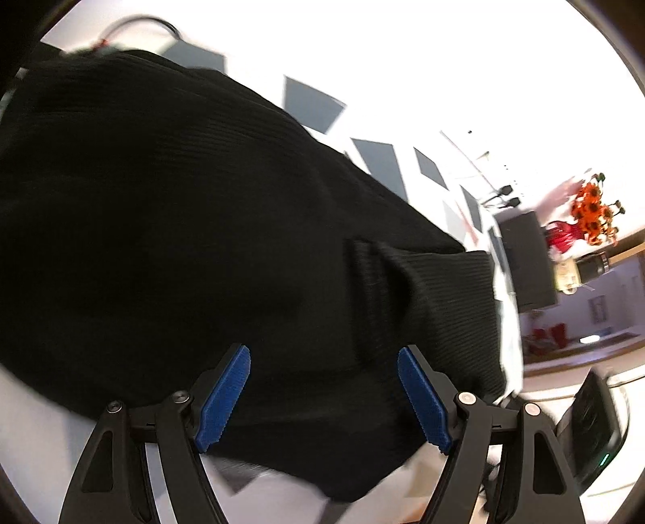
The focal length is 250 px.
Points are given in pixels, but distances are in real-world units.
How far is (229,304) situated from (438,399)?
0.10m

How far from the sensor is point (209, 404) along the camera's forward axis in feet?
0.19

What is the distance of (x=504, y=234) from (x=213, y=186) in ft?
2.22

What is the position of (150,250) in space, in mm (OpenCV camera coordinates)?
(-87, -13, 104)

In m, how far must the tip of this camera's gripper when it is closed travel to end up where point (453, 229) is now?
0.33

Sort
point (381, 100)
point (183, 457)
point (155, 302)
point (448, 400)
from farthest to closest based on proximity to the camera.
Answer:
point (381, 100), point (155, 302), point (448, 400), point (183, 457)

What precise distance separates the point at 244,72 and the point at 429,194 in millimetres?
309

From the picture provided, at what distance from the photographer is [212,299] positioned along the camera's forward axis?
11.7cm

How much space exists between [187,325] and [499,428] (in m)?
0.13

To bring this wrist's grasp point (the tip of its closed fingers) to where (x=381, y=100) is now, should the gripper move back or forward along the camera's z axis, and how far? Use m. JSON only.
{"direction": "forward", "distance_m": 0.206}

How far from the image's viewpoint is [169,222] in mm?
110

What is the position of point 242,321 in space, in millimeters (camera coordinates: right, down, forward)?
(-41, 24, 124)

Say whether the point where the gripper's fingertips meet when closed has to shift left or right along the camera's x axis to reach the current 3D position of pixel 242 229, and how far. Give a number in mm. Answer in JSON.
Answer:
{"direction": "left", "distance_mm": 43}

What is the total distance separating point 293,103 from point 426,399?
295 millimetres

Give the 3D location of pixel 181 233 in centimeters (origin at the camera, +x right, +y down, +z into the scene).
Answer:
(-7.3, -2.2, 11.3)

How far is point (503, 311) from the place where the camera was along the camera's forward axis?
424mm

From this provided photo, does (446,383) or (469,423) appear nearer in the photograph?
(469,423)

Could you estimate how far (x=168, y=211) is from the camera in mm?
111

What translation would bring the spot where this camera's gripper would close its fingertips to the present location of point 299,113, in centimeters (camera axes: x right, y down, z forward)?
(-2.4, -21.6, 10.0)

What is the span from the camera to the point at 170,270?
0.356 ft

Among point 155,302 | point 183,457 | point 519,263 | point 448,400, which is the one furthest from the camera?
point 519,263

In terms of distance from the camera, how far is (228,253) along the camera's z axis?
0.12 meters

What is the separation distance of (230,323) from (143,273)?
5.3 centimetres

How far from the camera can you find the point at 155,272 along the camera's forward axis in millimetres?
105

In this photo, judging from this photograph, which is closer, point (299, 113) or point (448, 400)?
point (448, 400)

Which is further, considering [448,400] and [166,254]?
[166,254]

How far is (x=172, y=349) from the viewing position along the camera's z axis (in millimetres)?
102
